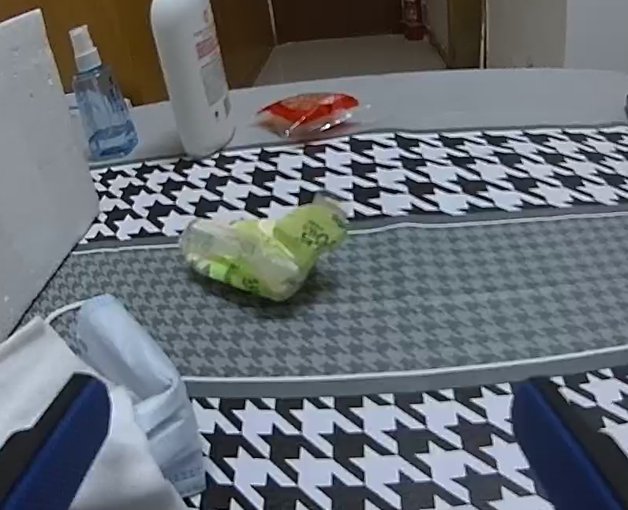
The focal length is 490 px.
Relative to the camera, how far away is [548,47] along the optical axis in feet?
4.049

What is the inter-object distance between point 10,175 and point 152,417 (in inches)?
7.42

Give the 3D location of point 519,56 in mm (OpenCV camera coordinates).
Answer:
(734, -701, 1505)

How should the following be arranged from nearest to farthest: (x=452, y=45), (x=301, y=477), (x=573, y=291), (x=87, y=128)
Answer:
(x=301, y=477) → (x=573, y=291) → (x=87, y=128) → (x=452, y=45)

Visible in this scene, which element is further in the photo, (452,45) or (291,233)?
(452,45)

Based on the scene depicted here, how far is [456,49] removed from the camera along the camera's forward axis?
2.590 m

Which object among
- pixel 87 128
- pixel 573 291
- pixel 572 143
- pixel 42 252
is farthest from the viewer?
pixel 87 128

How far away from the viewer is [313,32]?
3.606 metres

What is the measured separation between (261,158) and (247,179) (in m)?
0.031

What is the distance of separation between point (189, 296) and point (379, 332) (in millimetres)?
105

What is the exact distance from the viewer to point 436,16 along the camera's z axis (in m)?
2.858

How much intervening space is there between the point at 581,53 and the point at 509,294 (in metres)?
1.245

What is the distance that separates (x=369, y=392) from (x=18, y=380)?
13.5 cm

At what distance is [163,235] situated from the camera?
1.010 ft

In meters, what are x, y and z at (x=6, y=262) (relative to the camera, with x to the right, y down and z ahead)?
(-0.179, 0.006, 0.242)

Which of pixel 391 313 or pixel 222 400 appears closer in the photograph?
pixel 222 400

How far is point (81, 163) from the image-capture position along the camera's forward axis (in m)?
0.313

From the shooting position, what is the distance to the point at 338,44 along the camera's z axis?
347.2 cm

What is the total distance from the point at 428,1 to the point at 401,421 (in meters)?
3.535

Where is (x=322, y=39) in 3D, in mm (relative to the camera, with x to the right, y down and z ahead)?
(70, -1749, 3647)

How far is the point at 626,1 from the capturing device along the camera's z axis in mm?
992

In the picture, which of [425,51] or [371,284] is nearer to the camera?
[371,284]

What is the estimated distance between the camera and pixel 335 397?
0.195m
